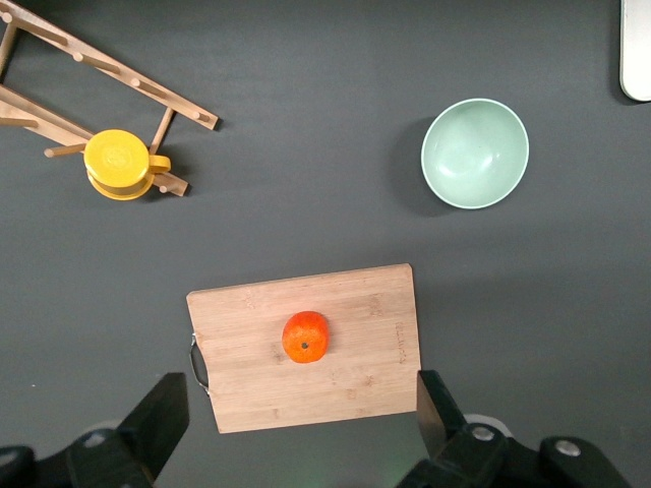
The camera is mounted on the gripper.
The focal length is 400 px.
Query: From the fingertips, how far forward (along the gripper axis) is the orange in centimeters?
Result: 35.9
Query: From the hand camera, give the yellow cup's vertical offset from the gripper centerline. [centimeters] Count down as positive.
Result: -12.9
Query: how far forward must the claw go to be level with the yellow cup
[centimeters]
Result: 29.0
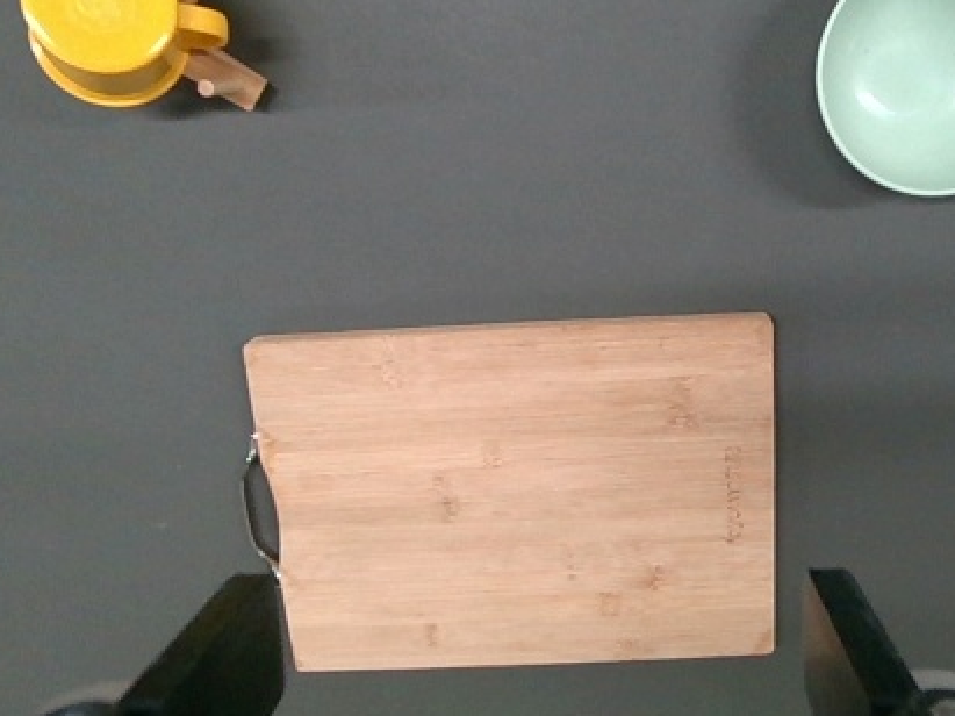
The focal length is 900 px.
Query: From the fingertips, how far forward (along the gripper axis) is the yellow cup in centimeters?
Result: 27.9
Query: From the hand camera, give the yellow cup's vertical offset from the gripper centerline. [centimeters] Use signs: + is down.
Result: -16.0
